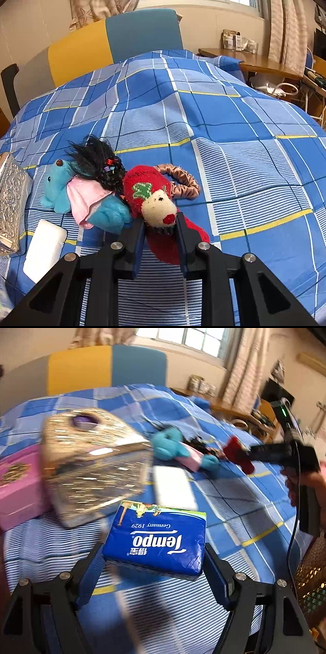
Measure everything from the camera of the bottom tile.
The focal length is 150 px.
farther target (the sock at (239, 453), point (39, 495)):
sock at (239, 453)
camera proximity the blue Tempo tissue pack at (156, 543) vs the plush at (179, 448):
blue Tempo tissue pack
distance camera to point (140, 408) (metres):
0.550
